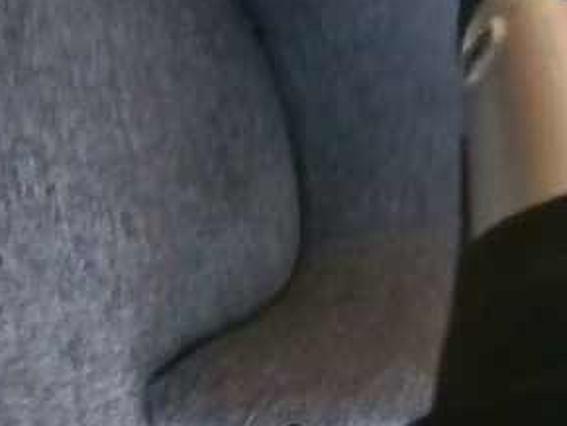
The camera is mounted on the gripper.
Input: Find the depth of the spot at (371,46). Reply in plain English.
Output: Along the camera's viewing axis, the spot at (371,46) is 32.3 inches out.
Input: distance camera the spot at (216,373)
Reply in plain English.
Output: The spot at (216,373) is at a depth of 19.0 inches.
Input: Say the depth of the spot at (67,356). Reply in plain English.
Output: In camera coordinates, the spot at (67,356) has a depth of 16.3 inches.
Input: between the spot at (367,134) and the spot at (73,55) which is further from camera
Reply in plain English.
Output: Of the two, the spot at (367,134) and the spot at (73,55), the farther is the spot at (367,134).
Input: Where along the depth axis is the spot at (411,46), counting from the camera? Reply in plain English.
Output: The camera depth at the spot at (411,46) is 32.0 inches.
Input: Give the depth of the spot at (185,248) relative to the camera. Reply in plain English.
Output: The image puts the spot at (185,248) at a depth of 22.2 inches.
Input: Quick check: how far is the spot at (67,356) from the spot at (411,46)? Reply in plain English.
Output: distance from the spot at (67,356) to the spot at (411,46) is roughly 23.3 inches
